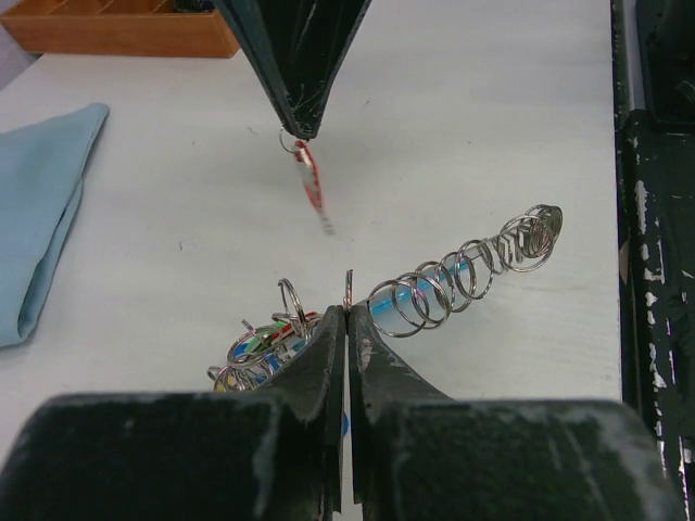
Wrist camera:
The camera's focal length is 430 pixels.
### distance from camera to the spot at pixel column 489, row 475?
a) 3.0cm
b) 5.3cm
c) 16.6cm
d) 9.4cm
a

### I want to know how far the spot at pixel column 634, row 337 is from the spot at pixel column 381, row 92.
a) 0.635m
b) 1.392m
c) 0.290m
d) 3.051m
c

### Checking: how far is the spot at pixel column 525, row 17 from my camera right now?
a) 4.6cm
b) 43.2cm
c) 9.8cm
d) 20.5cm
b

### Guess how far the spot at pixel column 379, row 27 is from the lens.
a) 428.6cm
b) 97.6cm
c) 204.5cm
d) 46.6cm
d

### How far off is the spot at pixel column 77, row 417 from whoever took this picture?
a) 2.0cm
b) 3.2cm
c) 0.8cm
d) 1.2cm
b

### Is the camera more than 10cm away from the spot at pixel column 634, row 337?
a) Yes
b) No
a

